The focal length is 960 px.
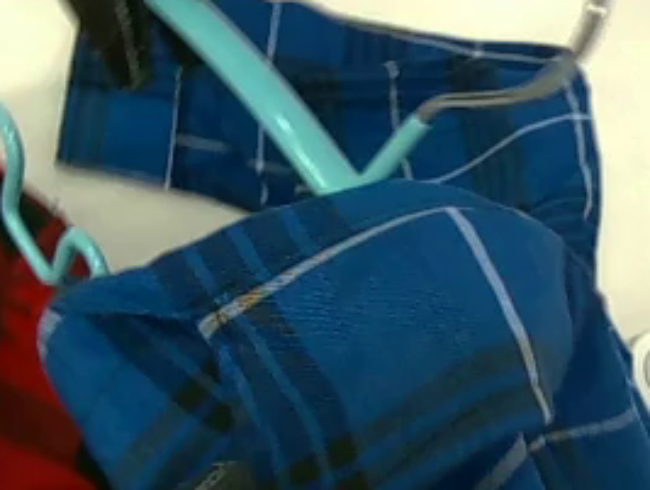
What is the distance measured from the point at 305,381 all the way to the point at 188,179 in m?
0.347

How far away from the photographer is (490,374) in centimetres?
19.7

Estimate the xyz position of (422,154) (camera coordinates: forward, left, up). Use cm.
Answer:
(54.5, -5.6, 5.0)

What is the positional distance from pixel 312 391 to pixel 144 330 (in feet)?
0.121

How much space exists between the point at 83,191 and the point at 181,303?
0.339 meters

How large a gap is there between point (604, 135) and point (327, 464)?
1.526ft

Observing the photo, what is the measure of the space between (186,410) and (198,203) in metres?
0.341

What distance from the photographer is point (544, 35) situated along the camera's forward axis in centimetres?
62.3

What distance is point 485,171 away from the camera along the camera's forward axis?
53.1cm

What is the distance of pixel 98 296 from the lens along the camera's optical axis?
0.202 m

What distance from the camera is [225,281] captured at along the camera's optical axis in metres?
0.197

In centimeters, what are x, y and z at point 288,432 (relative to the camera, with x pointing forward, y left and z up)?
(19.4, 0.7, -3.8)

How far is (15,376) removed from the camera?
1.111ft

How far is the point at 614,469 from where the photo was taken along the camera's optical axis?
0.265m

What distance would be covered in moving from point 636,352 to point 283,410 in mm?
385

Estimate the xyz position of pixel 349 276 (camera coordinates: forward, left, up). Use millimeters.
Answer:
(197, -5, -7)

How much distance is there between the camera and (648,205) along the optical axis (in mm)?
595

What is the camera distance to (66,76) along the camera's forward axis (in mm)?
541
